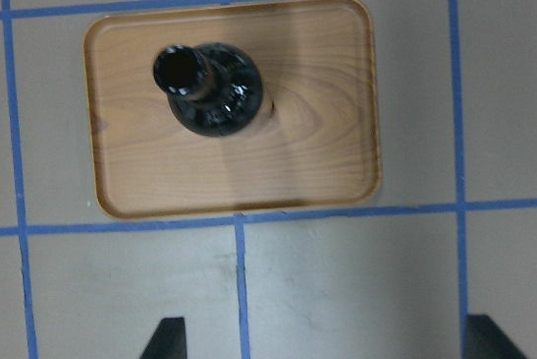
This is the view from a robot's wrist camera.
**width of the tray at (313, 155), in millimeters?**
About 220 millimeters across.

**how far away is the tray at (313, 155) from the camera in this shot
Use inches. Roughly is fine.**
Estimated at 19 inches.

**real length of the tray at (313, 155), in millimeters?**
Around 312 millimeters long.

